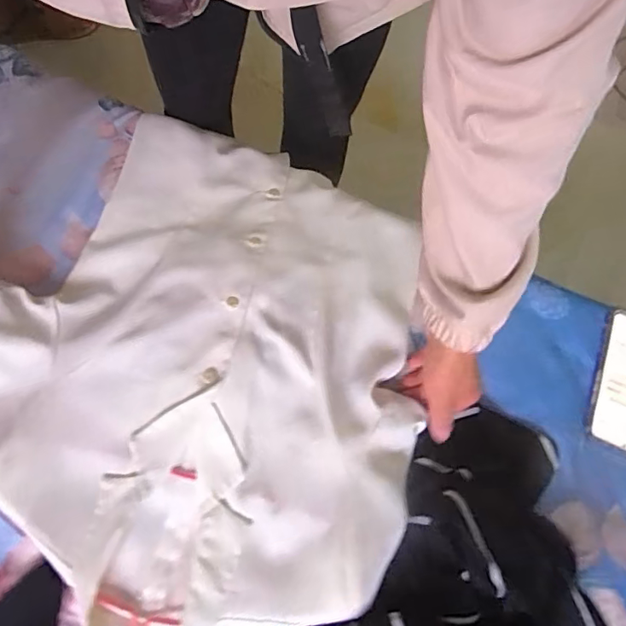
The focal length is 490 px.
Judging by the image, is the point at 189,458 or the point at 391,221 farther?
the point at 391,221

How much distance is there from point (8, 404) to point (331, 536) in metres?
0.368

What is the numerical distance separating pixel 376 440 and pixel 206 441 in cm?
18.2

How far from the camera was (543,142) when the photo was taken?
0.331 meters

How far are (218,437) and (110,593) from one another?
0.168 metres

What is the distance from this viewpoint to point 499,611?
1.729 ft

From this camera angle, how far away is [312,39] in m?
0.463

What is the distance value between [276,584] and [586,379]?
41.9 centimetres

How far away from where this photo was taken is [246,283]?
0.587 m

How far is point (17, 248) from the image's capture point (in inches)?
23.88

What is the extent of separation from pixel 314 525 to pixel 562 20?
0.491m

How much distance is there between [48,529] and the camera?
53.3 centimetres

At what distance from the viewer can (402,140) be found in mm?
1103

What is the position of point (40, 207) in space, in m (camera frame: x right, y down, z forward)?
(-0.369, -0.145, 0.629)

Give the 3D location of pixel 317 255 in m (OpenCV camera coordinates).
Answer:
(0.004, -0.079, 0.625)

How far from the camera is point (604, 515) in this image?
0.610 metres

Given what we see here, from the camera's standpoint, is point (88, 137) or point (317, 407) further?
point (88, 137)

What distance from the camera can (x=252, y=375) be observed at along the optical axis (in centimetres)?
56.7

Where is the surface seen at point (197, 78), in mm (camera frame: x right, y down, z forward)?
(-168, -340, 648)

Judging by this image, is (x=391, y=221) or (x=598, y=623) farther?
(x=391, y=221)

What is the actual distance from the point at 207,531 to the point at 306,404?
0.511ft
